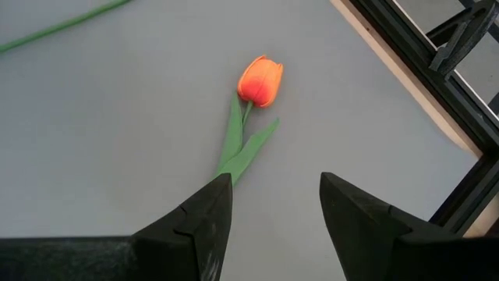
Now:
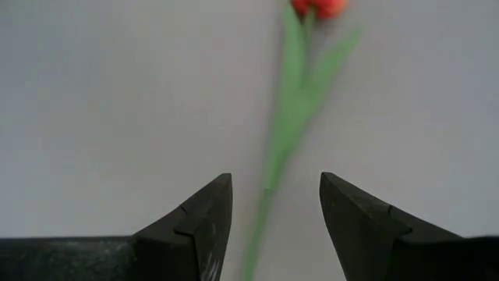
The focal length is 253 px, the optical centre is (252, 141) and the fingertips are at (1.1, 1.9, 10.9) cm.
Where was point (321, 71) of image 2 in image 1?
[254, 143]
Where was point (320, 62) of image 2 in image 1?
[253, 137]
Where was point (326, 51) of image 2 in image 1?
[258, 131]
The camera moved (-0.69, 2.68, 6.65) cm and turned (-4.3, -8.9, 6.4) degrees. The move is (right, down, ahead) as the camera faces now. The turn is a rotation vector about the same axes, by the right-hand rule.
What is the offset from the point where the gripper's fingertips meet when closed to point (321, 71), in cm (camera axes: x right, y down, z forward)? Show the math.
Same point in image 1: (254, 143)
Lens distortion: small
Corrected for the turn = (254, 143) rotated by (4.3, 8.9, -6.4) degrees = (293, 121)
Disparity in y = 121 - 71 = 50 px
Pixels from centre = 121 - 141 = -20 px
Depth = (focal length * move down - pixels from centre * move ahead) / disparity = (253 * 2.68 - (-20) * 6.65) / 50 = (678.04 - (-133)) / 50 = 811.04 / 50 = 16.2 cm
Right of the camera = (x - centre x) * depth / focal length = (321 - 252) * 16.2 / 253 = 4.4 cm
Down from the camera = (y - centre y) * depth / focal length = (71 - 141) * 16.2 / 253 = -4.5 cm
Offset = (right, down, depth) - fingertips = (4.4, -4.5, 16.2) - (1.1, 1.9, 10.9) = (3.3, -6.4, 5.3) cm
Is that point where the fingertips would close? no
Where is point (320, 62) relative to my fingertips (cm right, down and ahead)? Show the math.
Same point in image 1: (253, 137)
Lens distortion: small
Corrected for the turn = (253, 137) rotated by (4.3, 8.9, -6.4) degrees = (291, 115)
Disparity in y = 115 - 62 = 53 px
Pixels from centre = 115 - 141 = -26 px
Depth = (focal length * move down - pixels from centre * move ahead) / disparity = (253 * 2.68 - (-26) * 6.65) / 53 = (678.04 - (-172.9)) / 53 = 850.94 / 53 = 16.1 cm
Right of the camera = (x - centre x) * depth / focal length = (320 - 252) * 16.1 / 253 = 4.3 cm
Down from the camera = (y - centre y) * depth / focal length = (62 - 141) * 16.1 / 253 = -5.0 cm
Offset = (right, down, depth) - fingertips = (4.3, -5.0, 16.1) - (1.1, 1.9, 10.9) = (3.2, -6.9, 5.2) cm
Is that point where the fingertips would close? no
